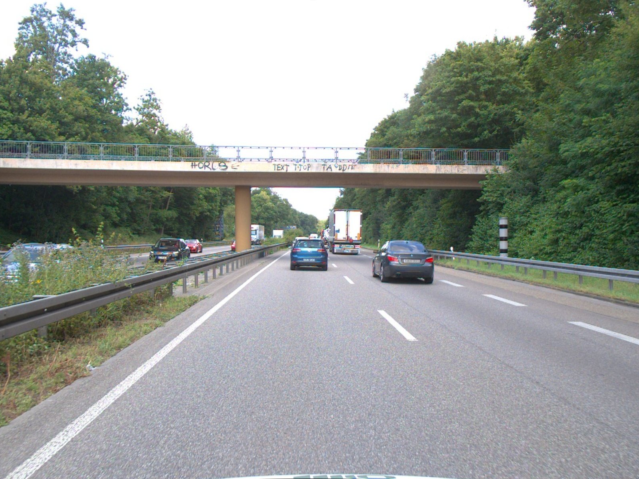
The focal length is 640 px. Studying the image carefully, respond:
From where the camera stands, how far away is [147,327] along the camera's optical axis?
398 inches

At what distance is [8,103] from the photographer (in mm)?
46308

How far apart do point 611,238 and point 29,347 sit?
67.3ft

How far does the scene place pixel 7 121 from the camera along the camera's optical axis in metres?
45.3

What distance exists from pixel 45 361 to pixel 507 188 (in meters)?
34.6

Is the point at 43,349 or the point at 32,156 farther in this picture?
the point at 32,156

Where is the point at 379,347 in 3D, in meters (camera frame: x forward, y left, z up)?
(9.17, -0.85, -1.46)

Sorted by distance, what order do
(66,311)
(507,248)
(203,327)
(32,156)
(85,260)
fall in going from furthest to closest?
(32,156), (507,248), (85,260), (203,327), (66,311)

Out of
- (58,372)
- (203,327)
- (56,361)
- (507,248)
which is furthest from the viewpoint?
(507,248)

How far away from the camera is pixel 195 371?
719 centimetres

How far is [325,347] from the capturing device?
899 centimetres

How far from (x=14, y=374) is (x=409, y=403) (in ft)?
13.3

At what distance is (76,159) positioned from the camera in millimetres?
47983

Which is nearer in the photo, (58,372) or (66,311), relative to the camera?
(58,372)

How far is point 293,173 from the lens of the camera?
138 feet

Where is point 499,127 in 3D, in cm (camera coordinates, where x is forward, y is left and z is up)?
(4792, -1329, 793)

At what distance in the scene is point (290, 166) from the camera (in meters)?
41.2

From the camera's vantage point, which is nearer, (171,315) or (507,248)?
(171,315)

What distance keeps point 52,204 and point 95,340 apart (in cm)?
4525

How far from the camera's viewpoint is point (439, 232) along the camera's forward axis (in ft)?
180

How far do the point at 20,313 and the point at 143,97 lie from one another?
6813 cm

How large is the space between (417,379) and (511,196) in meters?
31.7

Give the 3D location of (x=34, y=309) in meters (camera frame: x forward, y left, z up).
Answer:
(6.79, 3.02, -0.71)
